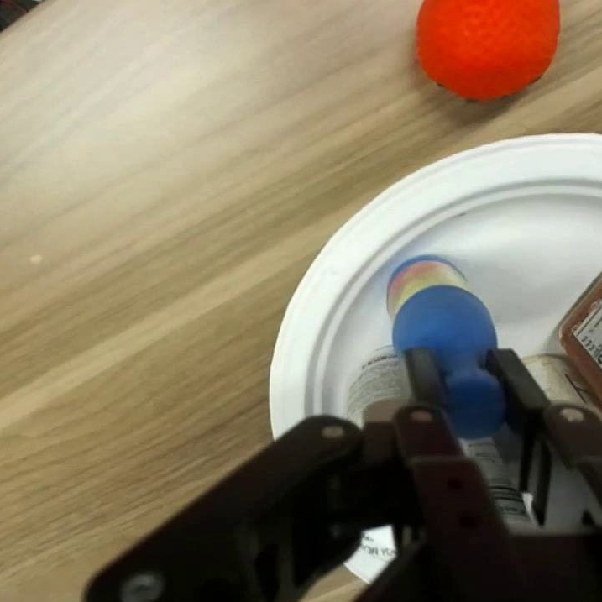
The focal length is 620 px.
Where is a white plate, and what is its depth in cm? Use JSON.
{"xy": [536, 208], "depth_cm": 23.4}
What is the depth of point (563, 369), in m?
0.245
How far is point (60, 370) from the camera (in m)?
0.274
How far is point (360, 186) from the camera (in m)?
0.242
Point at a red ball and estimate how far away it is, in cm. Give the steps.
Pixel: (487, 39)
Edges: (416, 50), (555, 50)
Size in the image = 555 - 416 = 139 px
True size ≈ 4.3 cm
Distance from the camera = focal length * true size / size in the image = 620 * 4.3 / 139 = 19.2 cm
